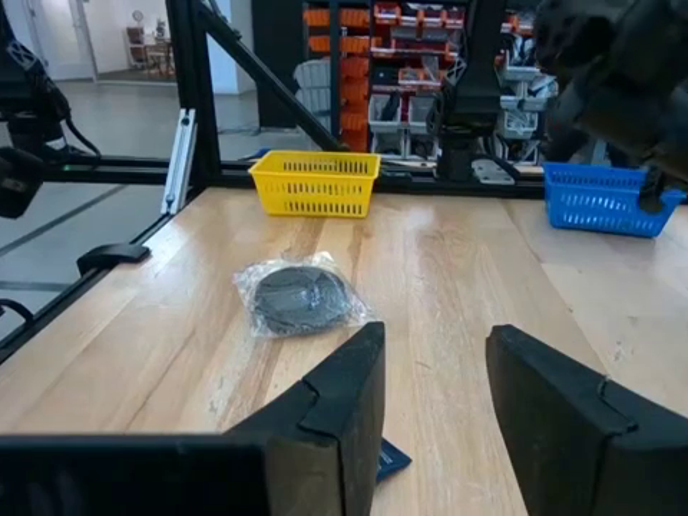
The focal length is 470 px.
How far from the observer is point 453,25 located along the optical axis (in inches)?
78.06

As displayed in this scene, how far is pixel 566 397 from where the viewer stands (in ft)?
0.214

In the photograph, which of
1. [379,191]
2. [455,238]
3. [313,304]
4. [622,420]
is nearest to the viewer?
[622,420]

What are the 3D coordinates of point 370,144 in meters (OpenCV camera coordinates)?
(0.143, -0.584, 2.399)

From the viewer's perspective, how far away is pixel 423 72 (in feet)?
7.210

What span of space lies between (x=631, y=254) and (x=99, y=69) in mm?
5164

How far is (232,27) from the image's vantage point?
0.613m

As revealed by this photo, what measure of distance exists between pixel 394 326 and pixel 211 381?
143 millimetres

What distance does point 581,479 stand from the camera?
6.1 centimetres

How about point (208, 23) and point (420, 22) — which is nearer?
point (208, 23)

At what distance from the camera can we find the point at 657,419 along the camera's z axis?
0.058m

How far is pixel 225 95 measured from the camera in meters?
4.599

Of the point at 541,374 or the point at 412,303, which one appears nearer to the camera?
the point at 541,374

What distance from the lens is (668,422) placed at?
5.7 cm

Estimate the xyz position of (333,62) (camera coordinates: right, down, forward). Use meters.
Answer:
(-0.048, -1.003, 2.416)

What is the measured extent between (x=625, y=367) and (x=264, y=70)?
1.780ft

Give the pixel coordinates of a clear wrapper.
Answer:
(298,295)

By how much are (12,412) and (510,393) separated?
31.8 centimetres
